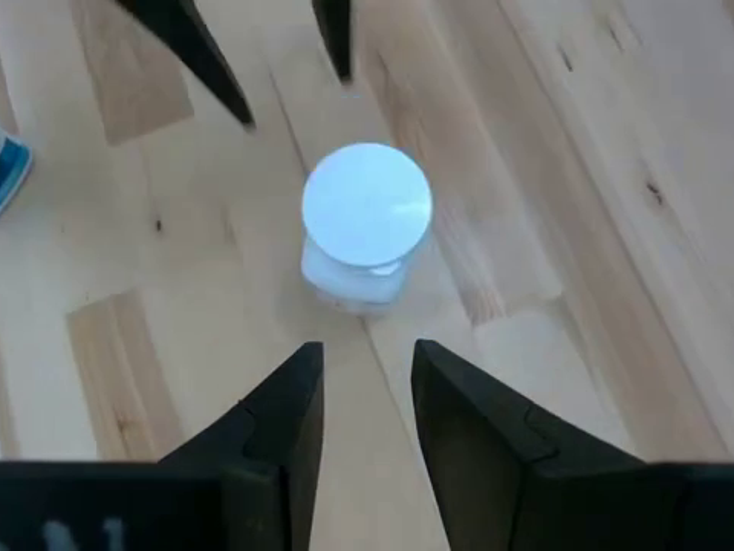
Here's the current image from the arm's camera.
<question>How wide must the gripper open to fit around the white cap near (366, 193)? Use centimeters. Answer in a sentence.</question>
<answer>The estimated width of the white cap near (366, 193) is 3.8 centimeters.</answer>
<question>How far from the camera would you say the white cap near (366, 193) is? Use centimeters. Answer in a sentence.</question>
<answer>The distance from the camera to the white cap near (366, 193) is 14.9 centimeters.</answer>
